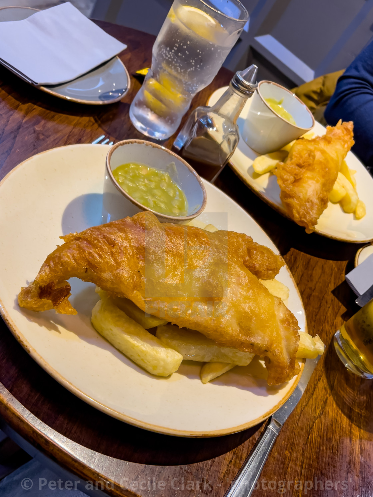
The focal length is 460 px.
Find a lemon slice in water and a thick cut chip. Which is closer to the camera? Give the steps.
Lemon slice in water: at (199, 22), depth: about 48.0 cm
Thick cut chip: at (200, 346), depth: about 36.7 cm
Compare the depths: 36.7 < 48.0
Closer to the camera: thick cut chip
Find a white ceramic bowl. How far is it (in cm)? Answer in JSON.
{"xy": [151, 159], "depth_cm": 44.6}
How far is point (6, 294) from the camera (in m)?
0.326
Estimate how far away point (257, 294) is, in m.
0.372
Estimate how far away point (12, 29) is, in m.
0.498
